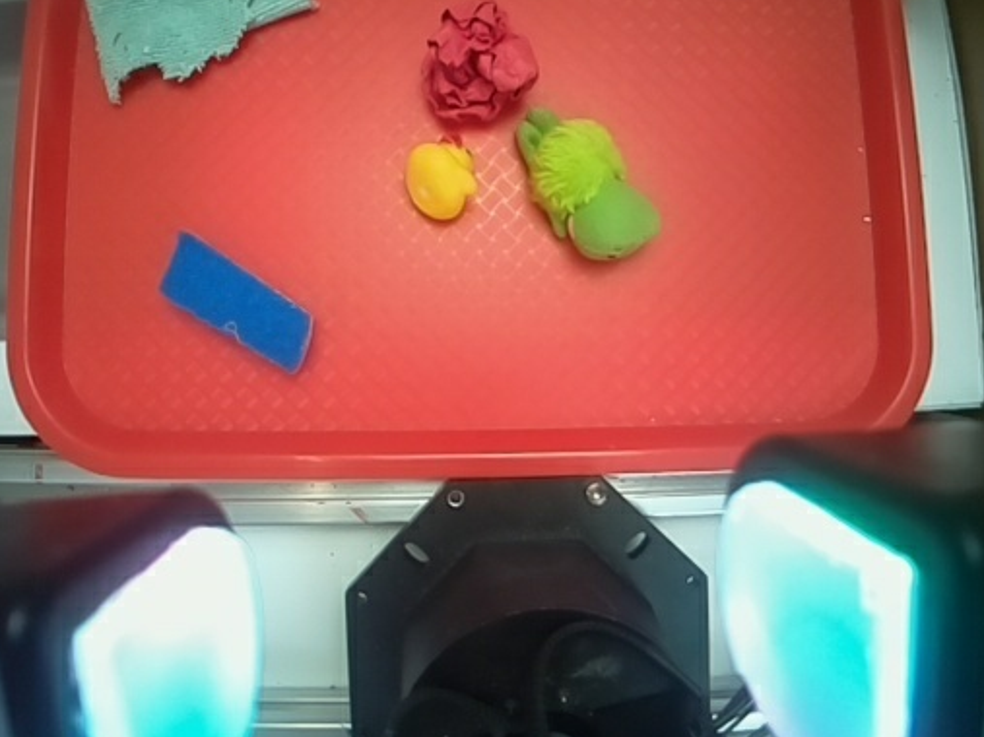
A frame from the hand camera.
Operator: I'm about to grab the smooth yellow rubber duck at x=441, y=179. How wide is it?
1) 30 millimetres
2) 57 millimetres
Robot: 1) 30 millimetres
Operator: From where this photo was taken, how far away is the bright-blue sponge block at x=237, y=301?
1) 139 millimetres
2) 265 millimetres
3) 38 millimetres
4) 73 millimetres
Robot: 2) 265 millimetres
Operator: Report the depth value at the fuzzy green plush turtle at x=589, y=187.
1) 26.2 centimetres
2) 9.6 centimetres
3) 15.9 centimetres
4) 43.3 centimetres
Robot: 1) 26.2 centimetres
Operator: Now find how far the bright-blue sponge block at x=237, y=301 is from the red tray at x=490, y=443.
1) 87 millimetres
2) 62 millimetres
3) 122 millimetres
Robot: 3) 122 millimetres
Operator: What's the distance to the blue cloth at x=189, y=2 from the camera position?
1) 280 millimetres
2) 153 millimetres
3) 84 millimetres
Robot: 1) 280 millimetres
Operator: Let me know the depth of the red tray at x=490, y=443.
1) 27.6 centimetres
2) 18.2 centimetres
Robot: 1) 27.6 centimetres
